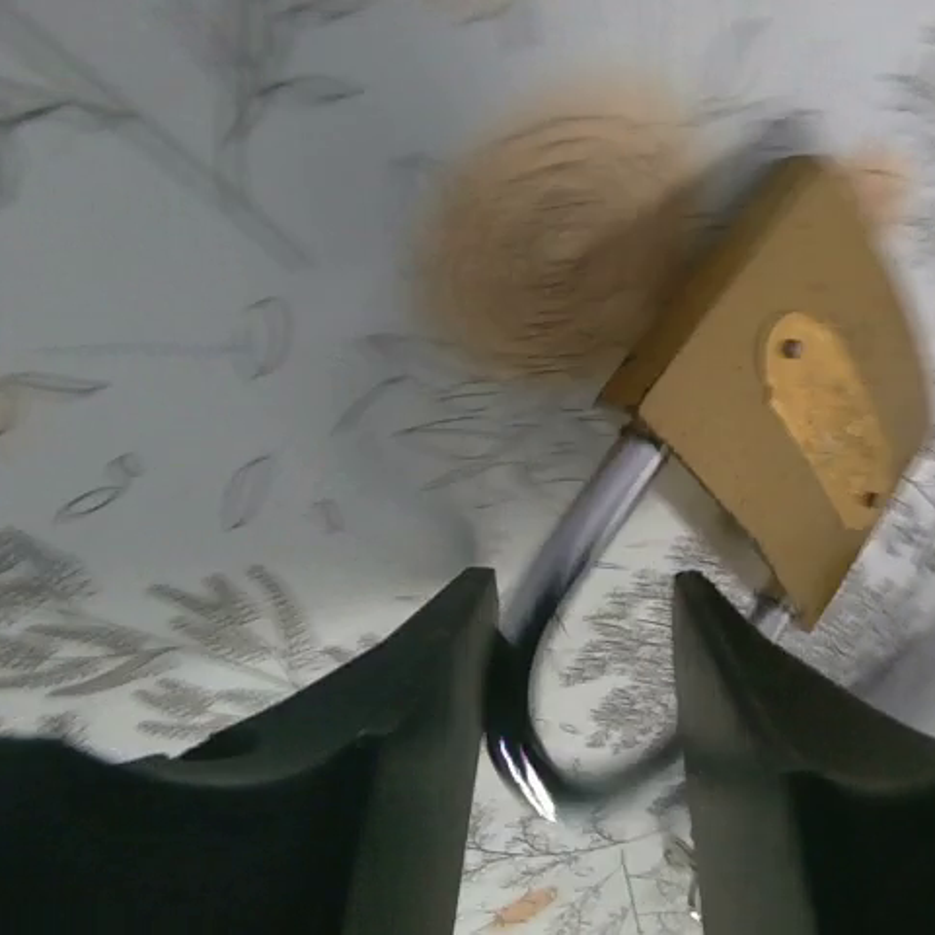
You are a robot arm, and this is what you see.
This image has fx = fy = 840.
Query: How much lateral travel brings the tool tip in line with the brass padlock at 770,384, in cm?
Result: right by 3
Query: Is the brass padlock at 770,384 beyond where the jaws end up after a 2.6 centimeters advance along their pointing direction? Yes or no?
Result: No
